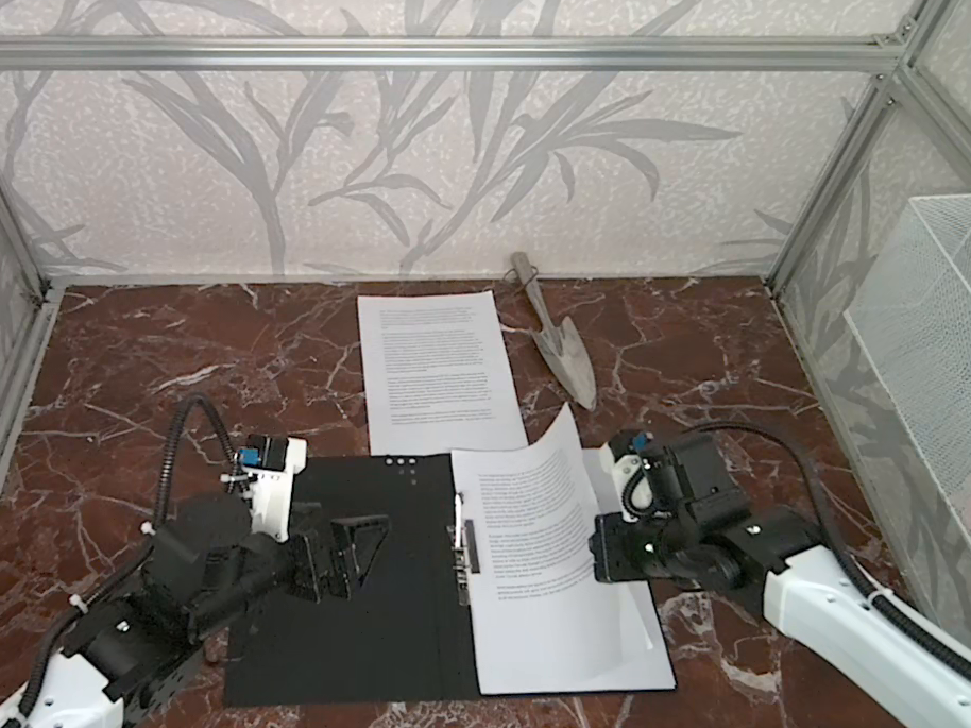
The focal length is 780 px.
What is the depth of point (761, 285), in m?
1.26
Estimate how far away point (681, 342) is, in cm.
117.5
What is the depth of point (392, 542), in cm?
73.2
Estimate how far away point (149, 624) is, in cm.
59.5
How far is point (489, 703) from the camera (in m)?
0.84
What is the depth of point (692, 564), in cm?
63.6
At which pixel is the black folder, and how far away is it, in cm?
(404, 629), 88.3 cm
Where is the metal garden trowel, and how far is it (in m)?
(556, 339), 1.161 m
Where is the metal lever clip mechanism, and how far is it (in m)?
(464, 557), 0.928 m
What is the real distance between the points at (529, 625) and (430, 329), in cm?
45.3
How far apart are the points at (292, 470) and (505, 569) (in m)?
0.36
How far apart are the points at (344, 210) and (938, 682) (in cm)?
90.3
